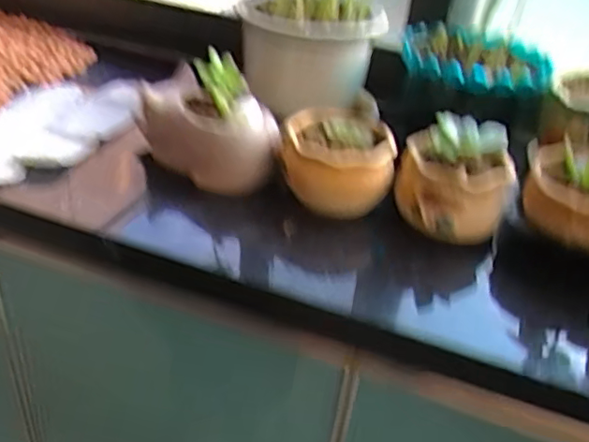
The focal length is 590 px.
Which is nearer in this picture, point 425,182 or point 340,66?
point 425,182

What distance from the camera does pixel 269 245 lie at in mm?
575

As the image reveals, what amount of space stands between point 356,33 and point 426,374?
31.7cm

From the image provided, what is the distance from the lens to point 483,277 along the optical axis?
540 millimetres

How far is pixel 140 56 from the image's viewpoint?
819mm

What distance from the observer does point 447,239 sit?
1.688ft

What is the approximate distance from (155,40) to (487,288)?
0.527 m

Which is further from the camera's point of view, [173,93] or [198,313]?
[173,93]

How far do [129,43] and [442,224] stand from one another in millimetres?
533

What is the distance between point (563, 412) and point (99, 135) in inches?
18.69

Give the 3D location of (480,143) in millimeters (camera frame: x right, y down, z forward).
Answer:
(160, -66, 508)

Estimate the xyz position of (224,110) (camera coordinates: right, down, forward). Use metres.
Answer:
(-0.062, -0.098, 0.520)

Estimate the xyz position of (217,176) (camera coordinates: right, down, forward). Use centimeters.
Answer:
(-7.0, -4.0, 53.6)

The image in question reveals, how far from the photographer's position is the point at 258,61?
1.963 ft

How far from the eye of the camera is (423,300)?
0.556 m

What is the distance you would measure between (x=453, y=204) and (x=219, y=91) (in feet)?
0.721

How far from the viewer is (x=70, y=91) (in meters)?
0.689

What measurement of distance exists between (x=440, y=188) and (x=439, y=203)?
0.043ft

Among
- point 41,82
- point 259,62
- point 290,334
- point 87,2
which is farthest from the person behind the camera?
point 87,2

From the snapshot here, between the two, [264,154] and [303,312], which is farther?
[264,154]

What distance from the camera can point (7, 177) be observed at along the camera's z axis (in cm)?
52.9

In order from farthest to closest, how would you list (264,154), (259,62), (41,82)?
(41,82), (259,62), (264,154)

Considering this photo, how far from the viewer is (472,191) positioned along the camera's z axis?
48.3 cm
